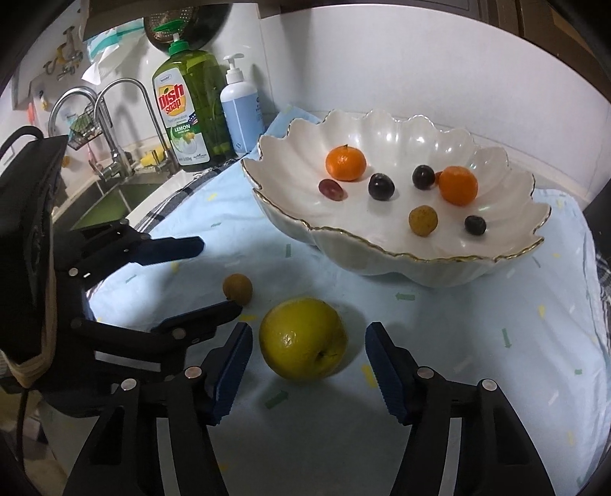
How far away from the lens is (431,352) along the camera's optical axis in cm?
12.8

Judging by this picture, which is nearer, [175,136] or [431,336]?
[431,336]

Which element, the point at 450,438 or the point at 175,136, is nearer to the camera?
the point at 450,438

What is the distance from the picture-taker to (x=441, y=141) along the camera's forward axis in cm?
24.6

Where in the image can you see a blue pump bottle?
(241, 102)

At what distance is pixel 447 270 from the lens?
101mm

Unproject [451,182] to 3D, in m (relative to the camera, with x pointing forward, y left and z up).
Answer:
(0.201, -0.146, 0.083)

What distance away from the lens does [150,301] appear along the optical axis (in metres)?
0.177

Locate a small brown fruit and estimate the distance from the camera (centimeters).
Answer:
(238,288), 16.2 centimeters

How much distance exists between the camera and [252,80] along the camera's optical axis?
0.308 m

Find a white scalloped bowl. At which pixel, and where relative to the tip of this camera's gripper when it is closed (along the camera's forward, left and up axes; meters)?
(439,266), offset (-0.030, -0.060, 0.035)

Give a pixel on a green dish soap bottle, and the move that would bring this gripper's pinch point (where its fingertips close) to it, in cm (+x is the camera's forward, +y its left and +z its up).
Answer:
(191, 106), offset (13.8, 18.1, 27.5)

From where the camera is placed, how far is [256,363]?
138mm

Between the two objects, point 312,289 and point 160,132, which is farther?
point 160,132

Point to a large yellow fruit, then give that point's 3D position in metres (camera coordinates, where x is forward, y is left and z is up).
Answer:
(303, 339), at (0.106, 0.003, -0.036)

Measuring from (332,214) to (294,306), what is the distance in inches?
4.89

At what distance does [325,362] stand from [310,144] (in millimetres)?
250

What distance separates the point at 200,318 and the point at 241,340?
0.040 meters

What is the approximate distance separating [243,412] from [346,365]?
0.226 ft

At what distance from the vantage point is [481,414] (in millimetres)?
46

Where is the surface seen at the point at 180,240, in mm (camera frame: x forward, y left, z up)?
(156, 95, 17)

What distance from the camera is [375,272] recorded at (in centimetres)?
13.9
